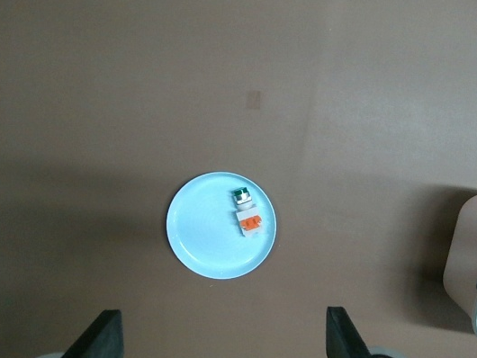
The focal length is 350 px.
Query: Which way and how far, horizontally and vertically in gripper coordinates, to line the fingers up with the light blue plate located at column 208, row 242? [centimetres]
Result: 6.1 to the left, 7.7 down
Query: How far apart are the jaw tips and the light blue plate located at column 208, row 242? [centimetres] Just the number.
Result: 44.2
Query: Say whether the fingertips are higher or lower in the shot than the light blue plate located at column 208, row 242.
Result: lower
